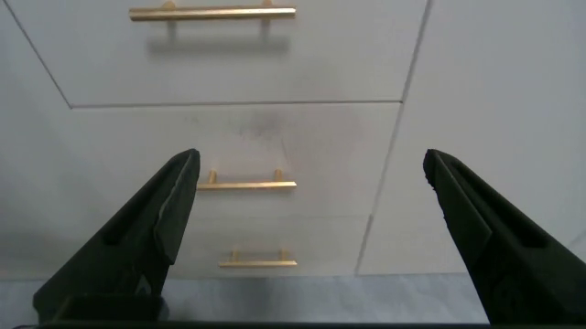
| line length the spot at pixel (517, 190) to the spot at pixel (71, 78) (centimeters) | 66 |
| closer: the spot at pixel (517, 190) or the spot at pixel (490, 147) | spot at pixel (490, 147) |
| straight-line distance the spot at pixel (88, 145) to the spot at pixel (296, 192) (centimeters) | 30 |
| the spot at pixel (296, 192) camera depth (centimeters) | 48 |
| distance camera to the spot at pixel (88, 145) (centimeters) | 40 |
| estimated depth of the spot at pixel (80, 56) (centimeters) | 31 |
